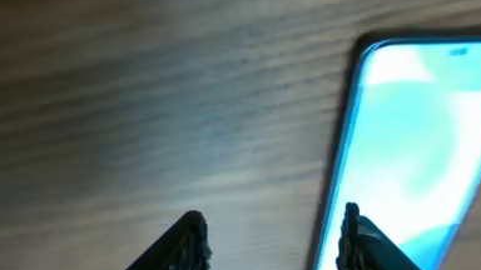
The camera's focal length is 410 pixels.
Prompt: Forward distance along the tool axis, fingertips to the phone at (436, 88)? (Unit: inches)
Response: 2.5 inches.

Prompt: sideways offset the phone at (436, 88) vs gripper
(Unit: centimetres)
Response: Right: 5.8 centimetres.

